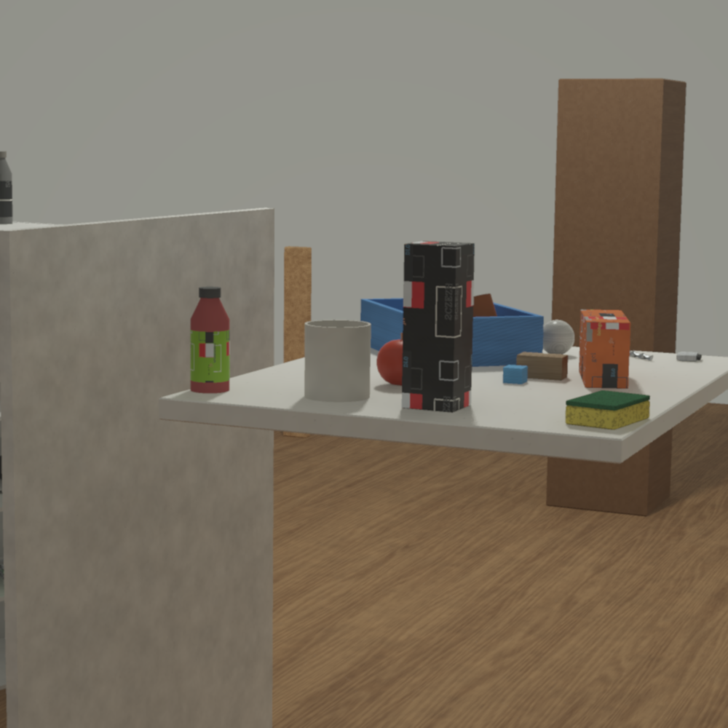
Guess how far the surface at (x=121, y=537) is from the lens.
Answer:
8.3 ft
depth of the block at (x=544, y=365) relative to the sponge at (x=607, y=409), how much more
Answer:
1.3 ft
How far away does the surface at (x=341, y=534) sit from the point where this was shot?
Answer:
15.0 ft
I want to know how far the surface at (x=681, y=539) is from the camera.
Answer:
15.0 ft
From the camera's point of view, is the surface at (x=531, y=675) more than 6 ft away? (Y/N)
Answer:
Y
